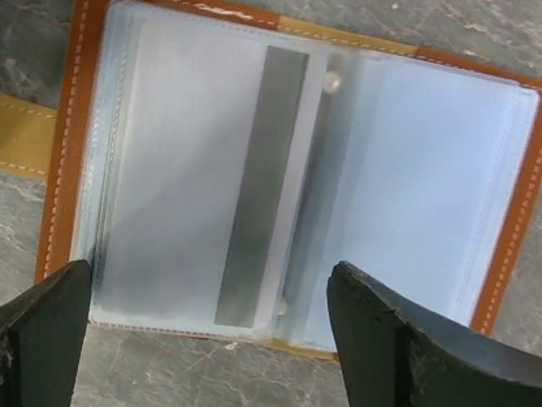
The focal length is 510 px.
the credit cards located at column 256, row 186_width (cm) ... 6.5
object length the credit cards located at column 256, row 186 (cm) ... 9.3
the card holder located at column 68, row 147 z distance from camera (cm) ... 15.0
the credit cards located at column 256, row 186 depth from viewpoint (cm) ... 15.4
